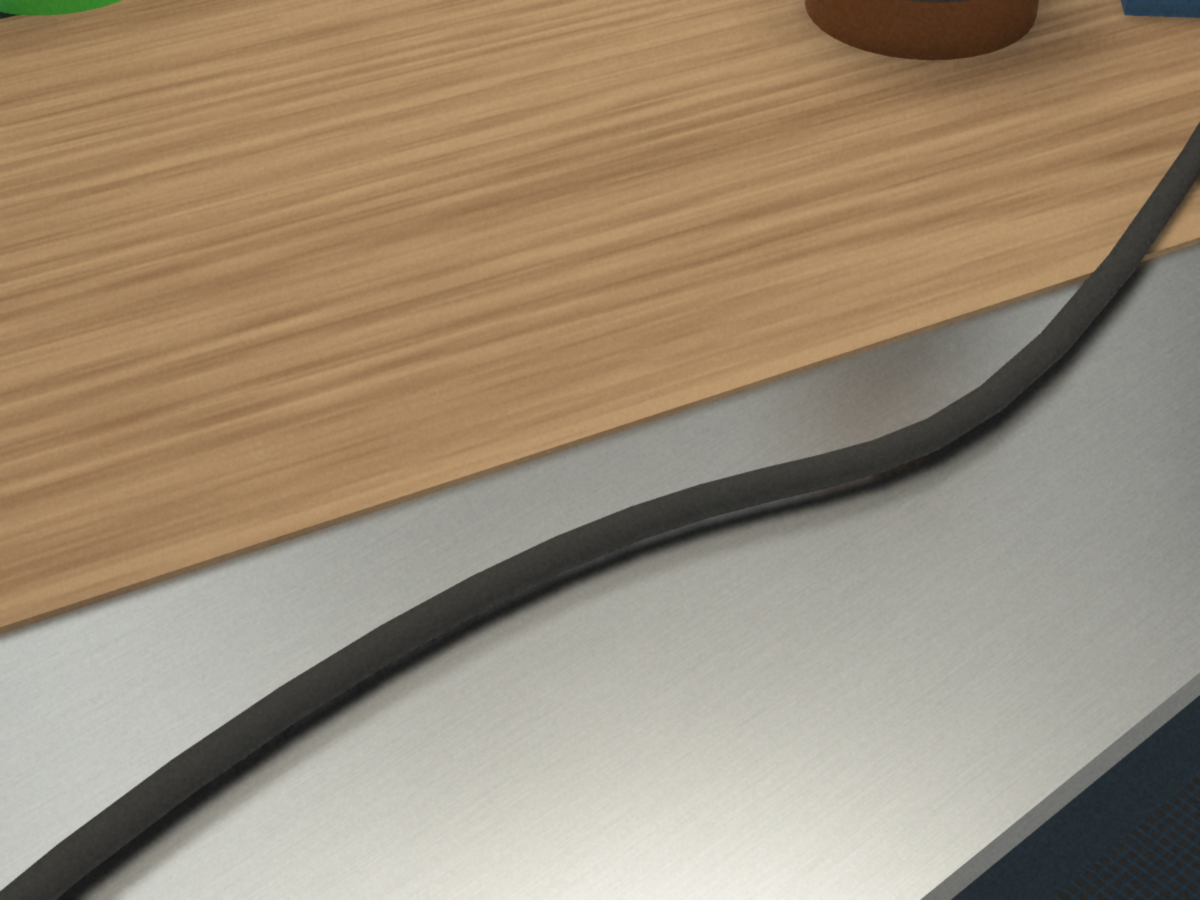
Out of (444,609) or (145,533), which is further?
(145,533)

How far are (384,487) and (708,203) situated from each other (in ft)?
0.361

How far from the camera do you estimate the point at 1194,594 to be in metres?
0.309

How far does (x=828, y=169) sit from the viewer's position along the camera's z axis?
410mm

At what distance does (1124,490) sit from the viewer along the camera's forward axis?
1.080 ft

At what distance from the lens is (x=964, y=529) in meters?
0.322

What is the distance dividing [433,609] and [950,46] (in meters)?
0.220

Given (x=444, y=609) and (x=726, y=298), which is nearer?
(x=444, y=609)

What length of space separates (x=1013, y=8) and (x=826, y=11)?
44 mm

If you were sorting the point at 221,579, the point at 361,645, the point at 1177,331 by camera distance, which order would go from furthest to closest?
the point at 1177,331, the point at 221,579, the point at 361,645

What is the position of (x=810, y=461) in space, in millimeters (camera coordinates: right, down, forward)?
(36, 2, 325)

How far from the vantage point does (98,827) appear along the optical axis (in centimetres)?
26.5

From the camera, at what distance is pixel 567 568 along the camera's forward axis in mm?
310

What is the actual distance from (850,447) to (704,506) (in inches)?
1.16

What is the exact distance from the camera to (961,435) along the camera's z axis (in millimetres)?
336

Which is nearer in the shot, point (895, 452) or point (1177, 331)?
point (895, 452)

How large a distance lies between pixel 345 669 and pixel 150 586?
4.5 centimetres

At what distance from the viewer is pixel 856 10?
1.467ft

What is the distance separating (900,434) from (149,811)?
14.3 cm

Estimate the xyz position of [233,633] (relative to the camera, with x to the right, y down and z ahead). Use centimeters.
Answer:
(-5.9, 3.0, 30.5)

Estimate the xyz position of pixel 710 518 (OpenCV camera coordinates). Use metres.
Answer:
(0.019, 0.012, 0.325)

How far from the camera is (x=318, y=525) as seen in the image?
323mm

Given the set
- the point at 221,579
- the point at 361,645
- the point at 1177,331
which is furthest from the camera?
the point at 1177,331
